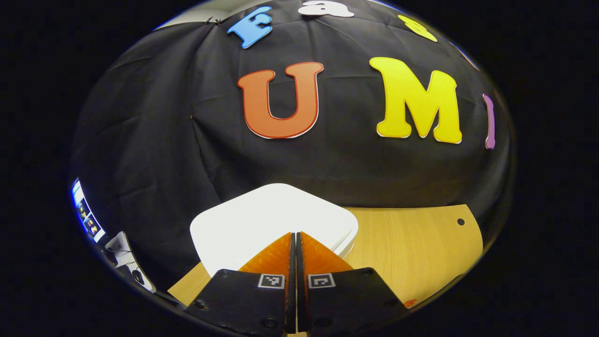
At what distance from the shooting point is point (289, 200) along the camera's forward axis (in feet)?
0.810

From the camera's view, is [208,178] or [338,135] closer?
[338,135]

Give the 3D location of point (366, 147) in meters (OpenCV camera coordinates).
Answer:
(0.194, -0.078, 0.390)

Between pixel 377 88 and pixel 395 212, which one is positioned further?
pixel 395 212

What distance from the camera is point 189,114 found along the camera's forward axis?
505 mm

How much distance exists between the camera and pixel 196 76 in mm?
457

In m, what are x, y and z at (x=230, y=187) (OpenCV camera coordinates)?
(-0.325, 0.089, 0.653)

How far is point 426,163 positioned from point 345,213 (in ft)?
1.251

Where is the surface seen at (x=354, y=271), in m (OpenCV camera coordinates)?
(0.033, 0.066, 0.064)

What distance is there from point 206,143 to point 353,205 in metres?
0.689

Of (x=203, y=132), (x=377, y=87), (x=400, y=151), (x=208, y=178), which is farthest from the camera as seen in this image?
(x=208, y=178)

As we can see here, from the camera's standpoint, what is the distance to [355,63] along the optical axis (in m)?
0.302

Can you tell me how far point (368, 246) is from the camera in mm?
366

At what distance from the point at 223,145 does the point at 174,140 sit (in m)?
0.246

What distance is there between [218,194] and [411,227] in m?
0.853

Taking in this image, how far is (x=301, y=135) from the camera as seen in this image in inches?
17.13

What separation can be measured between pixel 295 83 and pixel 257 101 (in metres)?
0.147

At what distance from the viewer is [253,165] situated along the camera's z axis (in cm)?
54.9

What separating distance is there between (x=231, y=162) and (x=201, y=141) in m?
0.194

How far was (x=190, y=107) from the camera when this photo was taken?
1.634 ft

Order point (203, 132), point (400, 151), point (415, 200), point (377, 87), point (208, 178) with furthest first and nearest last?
1. point (208, 178)
2. point (203, 132)
3. point (415, 200)
4. point (400, 151)
5. point (377, 87)

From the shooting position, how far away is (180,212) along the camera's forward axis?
0.532 metres
